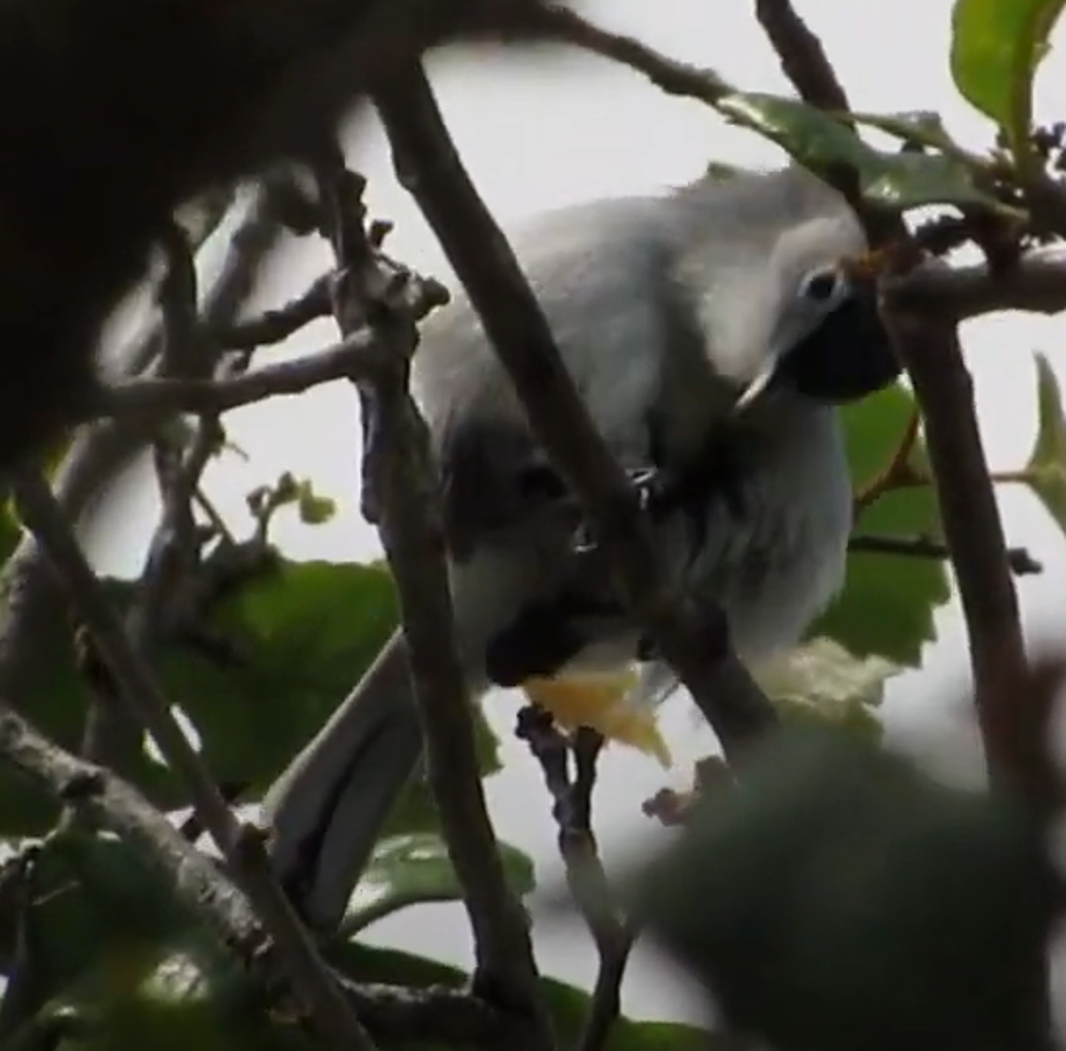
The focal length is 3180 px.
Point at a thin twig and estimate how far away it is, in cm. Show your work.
Pixel: (429, 611)
Endpoints: (336, 158), (538, 1048)
Size in the image = √((538 − 336)² + (1048 − 158)²) = 913 px
True size ≈ 9.7 cm
Distance from the camera = focal length × true size / size in the image = 3180 × 9.7 / 913 = 33.8 cm
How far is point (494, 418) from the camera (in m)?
0.484
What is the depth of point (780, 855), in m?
0.194
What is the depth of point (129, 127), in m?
0.186
